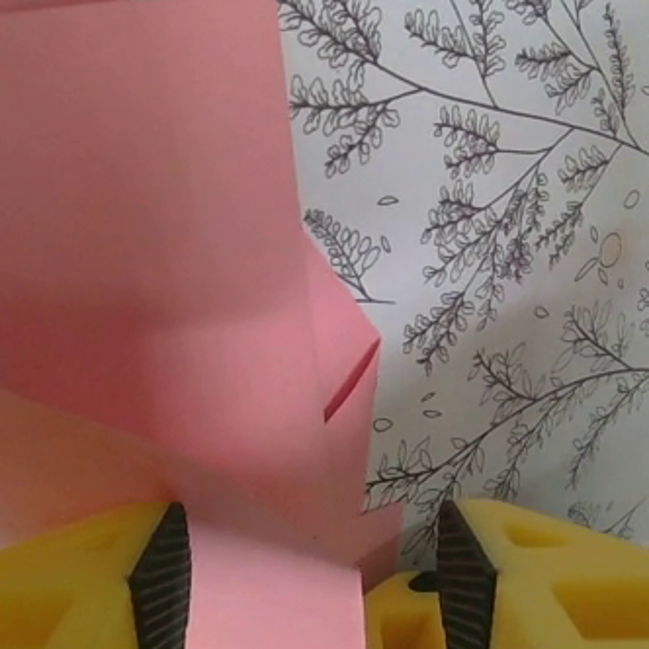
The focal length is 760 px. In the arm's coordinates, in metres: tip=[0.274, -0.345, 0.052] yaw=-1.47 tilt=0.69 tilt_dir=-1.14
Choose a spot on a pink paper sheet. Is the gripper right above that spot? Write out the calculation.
Pink paper sheet: pixel (343, 335)
Where the gripper would land: (188, 440)
Offset right in the image ~ 0.034 m
Offset up in the image ~ 0.009 m
Image right, in the arm's axes = (cos(yaw), sin(yaw)) = (cos(-1.47), sin(-1.47)) = (0.101, -0.995)
Image up, in the arm's axes = (-sin(yaw), cos(yaw)) = (0.995, 0.101)
Move = offset right * image right + offset up * image up = 0.034 * (0.101, -0.995) + 0.009 * (0.995, 0.101) = (0.012, -0.033) m
Goal = tip + move = (0.274, -0.345) + (0.012, -0.033) = (0.286, -0.378) m
Distance to move = sqrt(0.012**2 + (-0.033)**2) = 0.035 m
Lined up (within 0.02 m)? 0.035 >= 0.02, so no
